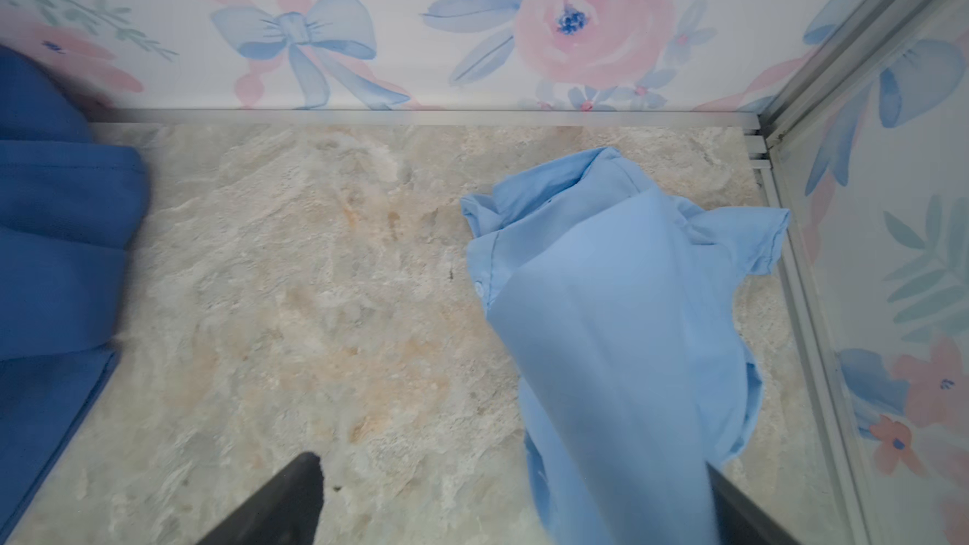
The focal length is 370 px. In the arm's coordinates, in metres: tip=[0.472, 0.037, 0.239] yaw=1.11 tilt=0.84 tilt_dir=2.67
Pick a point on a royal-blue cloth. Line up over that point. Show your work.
Royal-blue cloth: at (74, 190)
Going straight down, the gripper lands at: (492, 432)
Gap right in the image ≈ -0.364 m
Gap up in the image ≈ 0.184 m
Image right, in the arm's axes = (cos(yaw), sin(yaw)) = (cos(1.11), sin(1.11)) = (0.445, 0.896)
Image up, in the arm's axes = (-sin(yaw), cos(yaw)) = (-0.896, 0.445)
Move = gap right × image right + gap up × image up = -0.364 × (0.445, 0.896) + 0.184 × (-0.896, 0.445) = (-0.327, -0.244) m
Target = tip + move = (0.472, 0.037) + (-0.327, -0.244) = (0.145, -0.207) m
Length of the move = √((-0.327)² + (-0.244)²) = 0.408 m
Lined up to begin with (within 0.02 m)? 0.408 ≥ 0.02, so no
